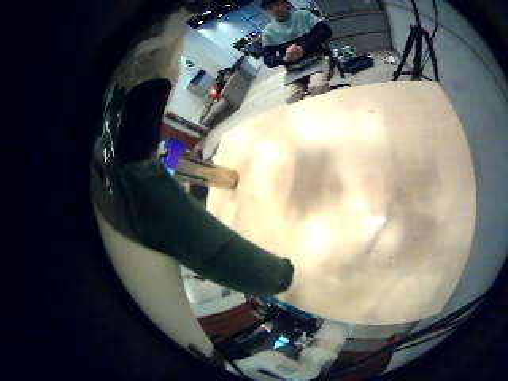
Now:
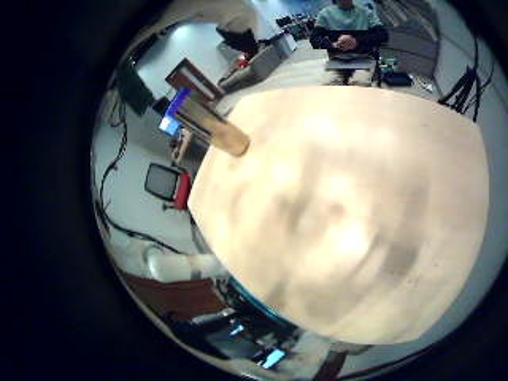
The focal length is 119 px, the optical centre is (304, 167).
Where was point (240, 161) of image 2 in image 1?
[235, 191]
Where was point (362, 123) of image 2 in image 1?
[313, 132]
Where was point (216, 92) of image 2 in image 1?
[200, 131]
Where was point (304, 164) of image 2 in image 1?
[278, 181]
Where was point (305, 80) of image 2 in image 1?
[276, 95]
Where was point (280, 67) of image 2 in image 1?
[250, 89]
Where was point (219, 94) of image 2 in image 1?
[204, 131]
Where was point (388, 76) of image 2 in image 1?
[348, 65]
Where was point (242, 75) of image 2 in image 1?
[218, 108]
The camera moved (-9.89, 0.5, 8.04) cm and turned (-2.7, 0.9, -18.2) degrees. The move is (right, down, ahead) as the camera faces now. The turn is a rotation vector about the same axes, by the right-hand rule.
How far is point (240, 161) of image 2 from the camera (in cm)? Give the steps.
Match in image 1: (235, 191)
Lens distortion: too large to triangulate
Estimated depth ≈ 41.5 cm
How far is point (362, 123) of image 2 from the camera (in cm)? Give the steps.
Match in image 1: (313, 132)
Lens distortion: too large to triangulate
Estimated depth ≈ 29.6 cm
